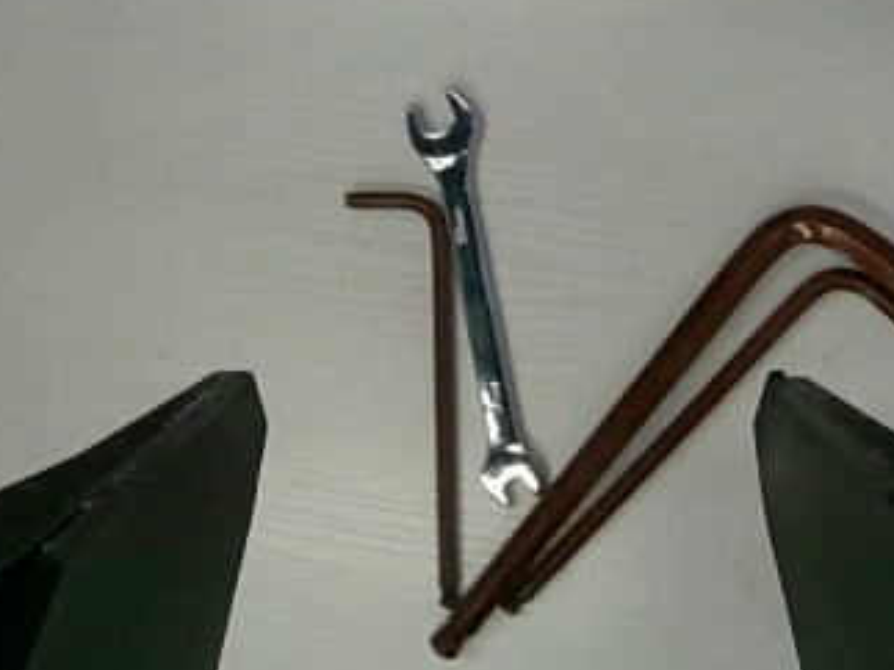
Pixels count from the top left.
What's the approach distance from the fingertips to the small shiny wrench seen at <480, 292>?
about 11.2 cm
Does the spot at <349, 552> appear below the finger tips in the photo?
yes
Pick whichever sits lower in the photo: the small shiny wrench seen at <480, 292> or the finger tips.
the finger tips
